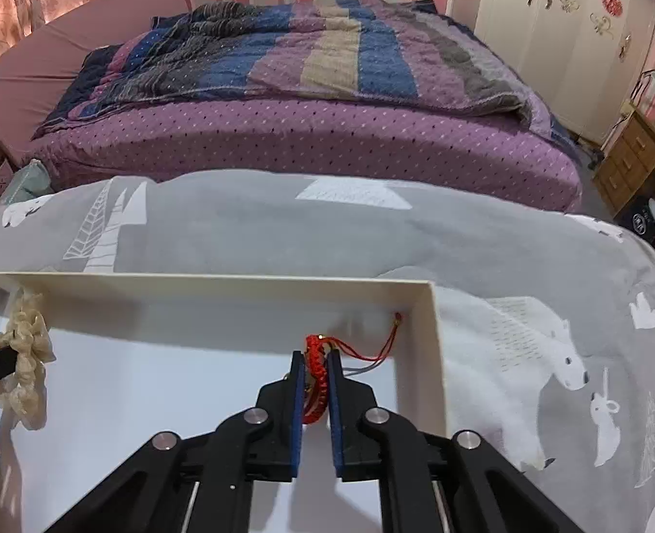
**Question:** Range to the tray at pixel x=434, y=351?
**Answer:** Approximately 109 mm

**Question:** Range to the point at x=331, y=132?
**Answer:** Approximately 703 mm

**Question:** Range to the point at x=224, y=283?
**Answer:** Approximately 118 mm

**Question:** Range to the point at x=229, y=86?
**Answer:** Approximately 719 mm

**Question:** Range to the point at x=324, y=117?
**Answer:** Approximately 702 mm

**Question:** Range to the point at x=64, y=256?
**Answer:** Approximately 158 mm

